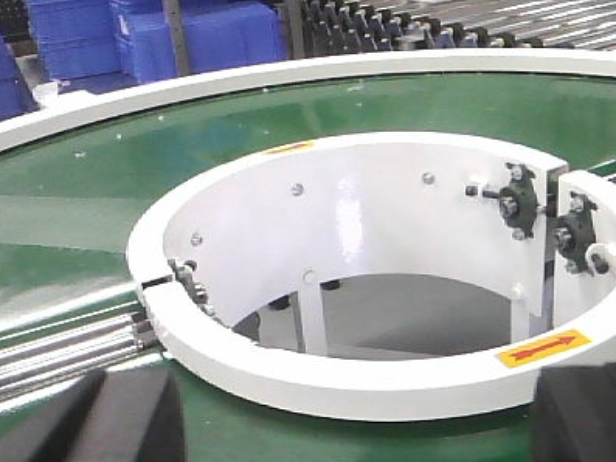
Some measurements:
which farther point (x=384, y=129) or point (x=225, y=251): point (x=384, y=129)
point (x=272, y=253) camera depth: 1.2 meters
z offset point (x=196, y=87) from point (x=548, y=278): 0.6 meters
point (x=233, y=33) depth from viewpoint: 2.5 meters
